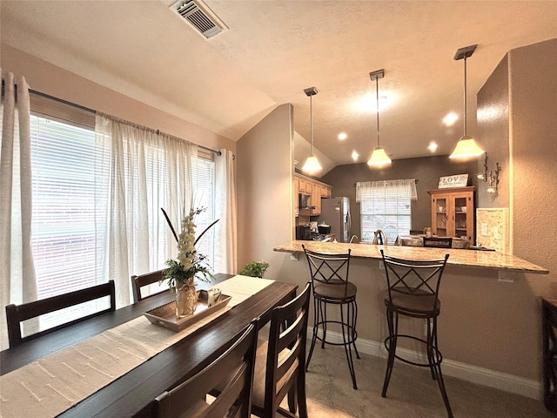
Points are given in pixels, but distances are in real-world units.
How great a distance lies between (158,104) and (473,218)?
5.64 metres

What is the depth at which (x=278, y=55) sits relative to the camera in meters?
1.98

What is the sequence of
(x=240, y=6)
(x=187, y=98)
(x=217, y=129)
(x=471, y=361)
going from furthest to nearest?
(x=217, y=129)
(x=187, y=98)
(x=471, y=361)
(x=240, y=6)

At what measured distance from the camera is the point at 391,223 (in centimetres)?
586

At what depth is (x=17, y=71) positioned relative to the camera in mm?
1463

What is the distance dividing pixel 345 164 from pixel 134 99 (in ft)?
17.4

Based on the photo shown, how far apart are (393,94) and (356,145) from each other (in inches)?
81.3

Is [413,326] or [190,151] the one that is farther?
[190,151]

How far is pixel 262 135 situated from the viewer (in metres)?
3.15

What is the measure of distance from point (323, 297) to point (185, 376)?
1356 millimetres

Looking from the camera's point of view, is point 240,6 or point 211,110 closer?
point 240,6

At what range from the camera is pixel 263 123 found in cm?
313

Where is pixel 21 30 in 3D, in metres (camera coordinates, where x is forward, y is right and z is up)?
(1.44, -1.65, 1.14)

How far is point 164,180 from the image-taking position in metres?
2.35

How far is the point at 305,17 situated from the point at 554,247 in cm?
254

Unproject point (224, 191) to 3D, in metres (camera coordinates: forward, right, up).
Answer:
(3.06, -0.74, 0.24)

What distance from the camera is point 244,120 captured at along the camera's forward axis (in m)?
3.06

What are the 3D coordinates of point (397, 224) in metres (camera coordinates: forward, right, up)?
(5.80, 3.06, -0.39)

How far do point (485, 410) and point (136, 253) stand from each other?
303cm

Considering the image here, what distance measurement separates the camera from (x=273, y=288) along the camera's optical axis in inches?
71.7

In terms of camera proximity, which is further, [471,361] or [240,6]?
[471,361]

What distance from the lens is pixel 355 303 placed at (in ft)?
7.30

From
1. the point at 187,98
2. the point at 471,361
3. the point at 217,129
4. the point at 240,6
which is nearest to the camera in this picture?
the point at 240,6
